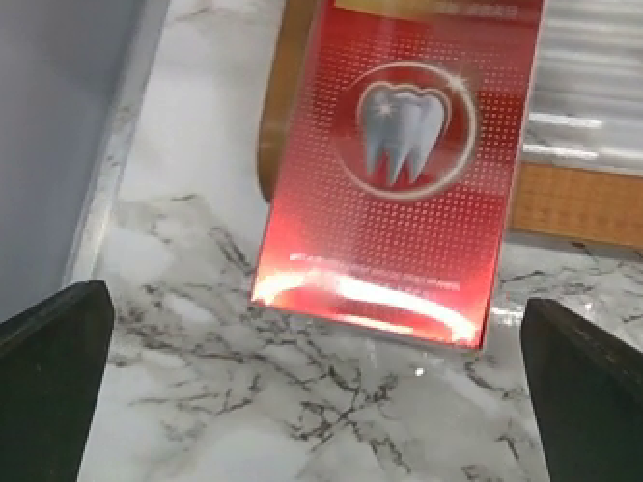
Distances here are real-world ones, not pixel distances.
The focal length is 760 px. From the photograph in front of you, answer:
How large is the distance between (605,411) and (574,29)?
0.545ft

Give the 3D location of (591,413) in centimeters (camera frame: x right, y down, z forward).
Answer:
(3.9, 2.5, 10.9)

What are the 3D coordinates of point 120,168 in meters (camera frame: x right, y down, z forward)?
(-0.072, -0.026, 0.272)

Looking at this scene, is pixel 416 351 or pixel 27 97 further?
pixel 27 97

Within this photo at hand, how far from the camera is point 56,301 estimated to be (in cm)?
14.1

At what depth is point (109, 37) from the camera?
29.9 cm

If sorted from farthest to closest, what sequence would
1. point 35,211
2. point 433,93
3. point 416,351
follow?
point 35,211 → point 416,351 → point 433,93

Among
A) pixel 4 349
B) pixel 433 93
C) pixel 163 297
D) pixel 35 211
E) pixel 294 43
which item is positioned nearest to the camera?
pixel 4 349

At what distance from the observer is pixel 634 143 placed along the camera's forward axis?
22.7 centimetres

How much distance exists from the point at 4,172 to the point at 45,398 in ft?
0.52

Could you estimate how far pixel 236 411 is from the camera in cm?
24.4

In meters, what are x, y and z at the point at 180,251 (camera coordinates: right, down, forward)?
(-0.047, 0.003, 0.256)

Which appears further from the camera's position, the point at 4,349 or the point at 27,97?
the point at 27,97

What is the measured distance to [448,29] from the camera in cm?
18.3

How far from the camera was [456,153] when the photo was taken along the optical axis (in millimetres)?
177

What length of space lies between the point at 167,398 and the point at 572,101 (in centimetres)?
16.1

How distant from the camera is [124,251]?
0.26 metres

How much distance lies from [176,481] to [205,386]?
3.1cm

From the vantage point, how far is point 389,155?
0.18m

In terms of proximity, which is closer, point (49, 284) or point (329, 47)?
point (329, 47)

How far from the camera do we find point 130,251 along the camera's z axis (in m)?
0.26

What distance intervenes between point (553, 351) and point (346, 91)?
8.6cm

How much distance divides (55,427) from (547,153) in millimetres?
164
